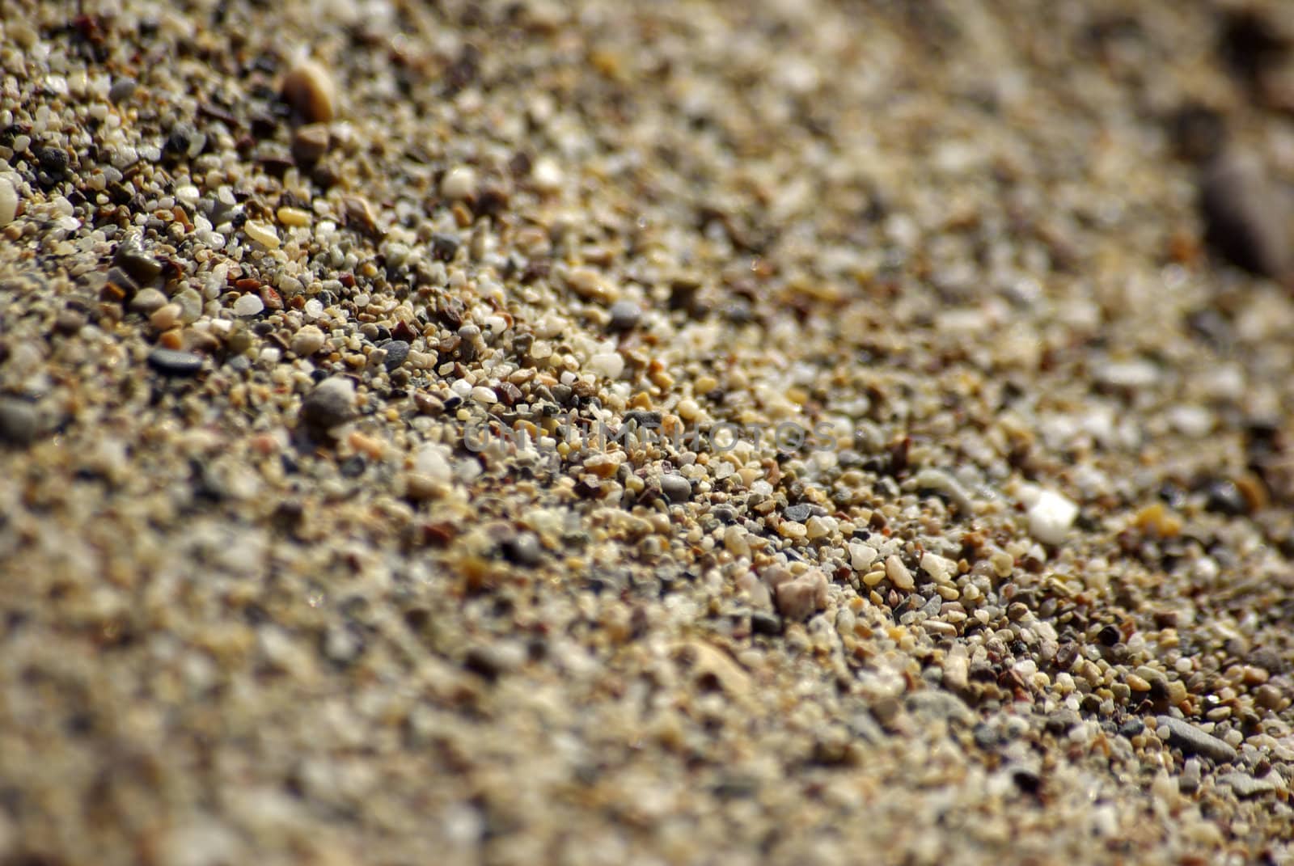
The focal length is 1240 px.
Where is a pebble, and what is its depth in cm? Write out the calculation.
Pixel: (1244, 213)
Edge pixels: (1219, 155), (1272, 276)
Size in pixels = √((1272 - 1219)² + (276 - 155)²) = 132 px
Physical size ≈ 1.5 cm
Distance from the camera = focal length × physical size / size in pixels = 1240 × 1.5 / 132 = 14.1 cm
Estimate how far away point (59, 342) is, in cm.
9.5
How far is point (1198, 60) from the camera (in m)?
0.157
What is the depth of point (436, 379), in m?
0.104
